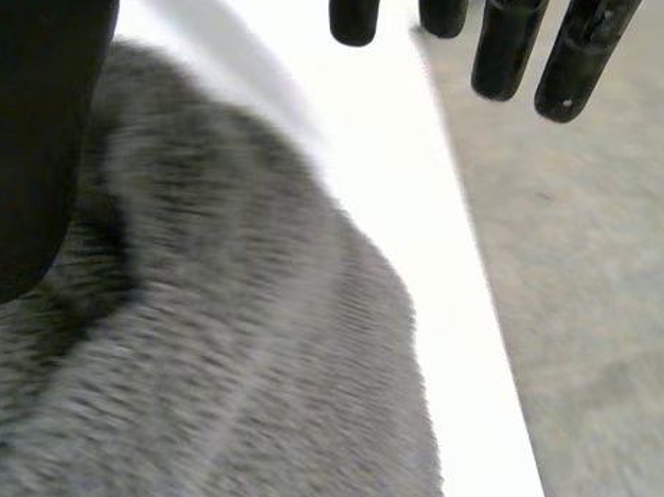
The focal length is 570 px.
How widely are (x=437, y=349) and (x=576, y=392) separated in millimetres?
224

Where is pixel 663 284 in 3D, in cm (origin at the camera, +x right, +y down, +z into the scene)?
(36.2, 3.9, 61.7)

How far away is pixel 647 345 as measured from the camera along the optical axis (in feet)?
1.994

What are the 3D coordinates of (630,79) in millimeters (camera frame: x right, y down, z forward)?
(375, -212, 704)

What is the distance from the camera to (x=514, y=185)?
2.453 ft

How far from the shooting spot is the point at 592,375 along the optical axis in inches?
24.74

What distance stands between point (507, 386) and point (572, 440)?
3.38 inches

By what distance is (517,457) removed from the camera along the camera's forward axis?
591 millimetres

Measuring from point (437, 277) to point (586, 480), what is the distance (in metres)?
0.271

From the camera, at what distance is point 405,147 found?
0.649 metres

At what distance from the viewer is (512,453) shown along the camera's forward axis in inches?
22.78

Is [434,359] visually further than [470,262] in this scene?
No

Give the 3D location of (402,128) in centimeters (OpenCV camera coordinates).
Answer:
(8.3, -14.0, 66.3)

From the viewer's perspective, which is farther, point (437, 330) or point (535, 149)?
point (535, 149)

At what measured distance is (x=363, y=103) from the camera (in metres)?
0.585

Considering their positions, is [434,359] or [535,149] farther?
[535,149]

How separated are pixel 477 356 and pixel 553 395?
4.79 inches

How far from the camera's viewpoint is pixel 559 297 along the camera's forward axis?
0.673 metres

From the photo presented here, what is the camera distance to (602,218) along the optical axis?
0.672 meters

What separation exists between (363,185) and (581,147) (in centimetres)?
34.9

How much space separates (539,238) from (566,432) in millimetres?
231
